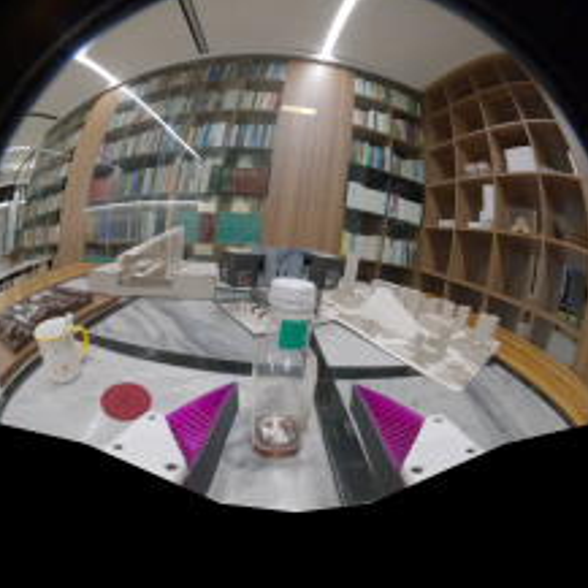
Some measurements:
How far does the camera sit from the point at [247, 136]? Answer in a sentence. The point at [247, 136] is at a depth of 1.919m.
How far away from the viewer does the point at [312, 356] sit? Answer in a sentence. Along the camera's viewing axis, the point at [312, 356] is 0.226m out.
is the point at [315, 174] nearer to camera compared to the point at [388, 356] no
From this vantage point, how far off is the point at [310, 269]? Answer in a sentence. Relative to the camera, the point at [310, 269] sits at a depth of 0.689m.
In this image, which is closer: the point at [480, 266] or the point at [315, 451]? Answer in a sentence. Between the point at [480, 266] and the point at [315, 451], the one closer to the camera is the point at [315, 451].
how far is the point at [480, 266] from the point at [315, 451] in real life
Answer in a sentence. Measured point to point, the point at [315, 451] and the point at [480, 266] are 2.455m apart.
